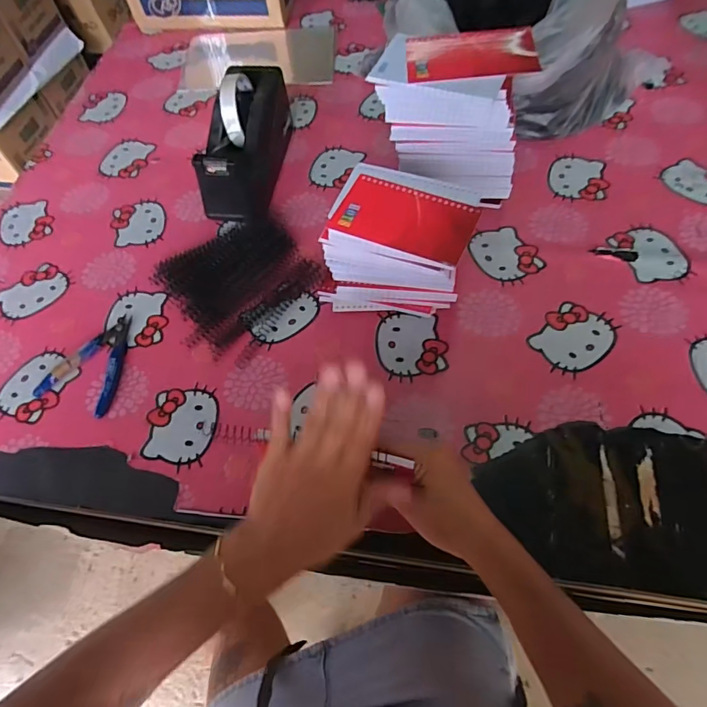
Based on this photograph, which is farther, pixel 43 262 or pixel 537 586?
pixel 43 262

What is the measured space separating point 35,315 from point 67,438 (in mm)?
189

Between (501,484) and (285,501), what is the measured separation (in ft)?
0.669

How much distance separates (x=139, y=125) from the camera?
76.9 cm

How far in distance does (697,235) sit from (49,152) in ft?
2.998

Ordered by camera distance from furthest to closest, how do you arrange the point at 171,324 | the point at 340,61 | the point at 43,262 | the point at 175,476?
the point at 340,61
the point at 43,262
the point at 171,324
the point at 175,476

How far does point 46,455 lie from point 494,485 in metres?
0.440

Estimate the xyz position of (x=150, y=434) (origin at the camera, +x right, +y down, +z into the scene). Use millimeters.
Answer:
(-206, 82, 483)

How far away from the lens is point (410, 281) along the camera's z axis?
50.5 cm

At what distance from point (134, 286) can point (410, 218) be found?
35.7 centimetres

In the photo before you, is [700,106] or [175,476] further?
[700,106]

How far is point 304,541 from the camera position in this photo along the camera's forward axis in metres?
0.361

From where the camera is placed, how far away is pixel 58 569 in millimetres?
1267

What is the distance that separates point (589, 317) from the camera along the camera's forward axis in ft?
1.701

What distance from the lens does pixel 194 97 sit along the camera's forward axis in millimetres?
779

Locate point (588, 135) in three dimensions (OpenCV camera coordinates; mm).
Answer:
(326, -302, 658)

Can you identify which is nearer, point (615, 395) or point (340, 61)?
point (615, 395)

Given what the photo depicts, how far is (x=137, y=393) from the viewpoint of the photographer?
1.664 feet

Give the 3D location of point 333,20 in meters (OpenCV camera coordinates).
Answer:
(-0.037, -0.618, 0.882)

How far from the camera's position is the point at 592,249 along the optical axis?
561mm

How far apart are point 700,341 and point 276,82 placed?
60.0cm

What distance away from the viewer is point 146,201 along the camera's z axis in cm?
66.5

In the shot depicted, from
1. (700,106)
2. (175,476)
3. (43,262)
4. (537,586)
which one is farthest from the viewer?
(700,106)
